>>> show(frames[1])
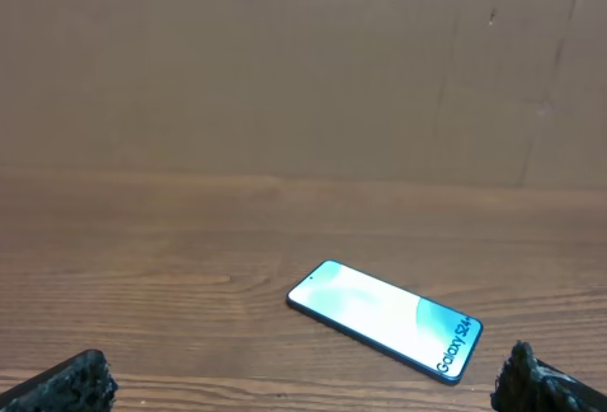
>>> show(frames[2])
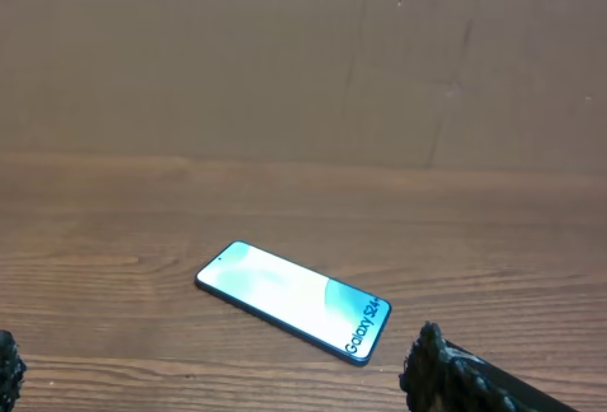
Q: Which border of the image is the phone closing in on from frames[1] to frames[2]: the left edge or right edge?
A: Left edge.
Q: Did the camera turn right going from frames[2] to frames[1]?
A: No.
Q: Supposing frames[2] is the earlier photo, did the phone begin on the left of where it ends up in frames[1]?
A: Yes.
